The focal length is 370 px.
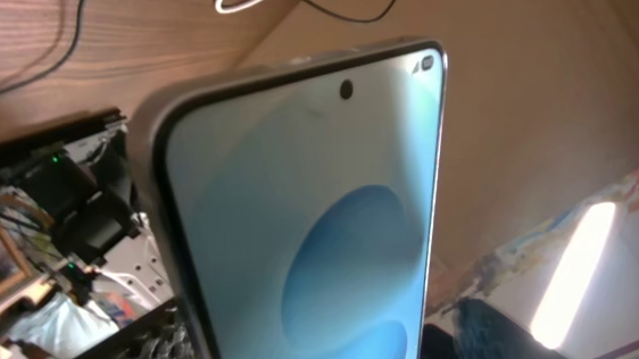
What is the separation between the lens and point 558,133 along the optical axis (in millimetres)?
782

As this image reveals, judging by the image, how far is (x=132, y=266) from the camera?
439mm

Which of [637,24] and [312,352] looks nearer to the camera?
[312,352]

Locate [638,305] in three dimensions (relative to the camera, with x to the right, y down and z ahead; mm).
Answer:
(2051, 808, 2256)

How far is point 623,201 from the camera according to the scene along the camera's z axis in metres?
2.642

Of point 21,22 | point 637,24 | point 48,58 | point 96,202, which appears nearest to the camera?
point 21,22

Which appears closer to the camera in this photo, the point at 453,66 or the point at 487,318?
the point at 487,318

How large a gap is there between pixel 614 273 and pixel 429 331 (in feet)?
9.469

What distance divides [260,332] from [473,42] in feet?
2.678

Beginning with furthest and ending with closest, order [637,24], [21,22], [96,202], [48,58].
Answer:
[637,24] > [96,202] > [48,58] > [21,22]

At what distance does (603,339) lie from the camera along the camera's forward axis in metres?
2.201

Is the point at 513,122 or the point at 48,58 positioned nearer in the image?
the point at 48,58

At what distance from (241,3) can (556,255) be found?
2584 mm

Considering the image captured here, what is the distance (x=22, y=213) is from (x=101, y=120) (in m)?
0.154

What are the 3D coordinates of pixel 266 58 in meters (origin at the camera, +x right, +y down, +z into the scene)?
(-0.123, -0.284, 0.874)

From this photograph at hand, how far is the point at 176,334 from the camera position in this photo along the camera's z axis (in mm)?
86

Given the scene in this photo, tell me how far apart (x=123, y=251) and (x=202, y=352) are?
16.42 inches

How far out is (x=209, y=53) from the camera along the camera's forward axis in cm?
66.6

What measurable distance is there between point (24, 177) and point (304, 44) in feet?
1.945

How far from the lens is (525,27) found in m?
0.725

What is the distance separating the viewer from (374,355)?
0.117 metres

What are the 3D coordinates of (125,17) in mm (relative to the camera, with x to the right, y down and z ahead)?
(-193, -162, 374)

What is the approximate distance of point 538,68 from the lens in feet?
2.447
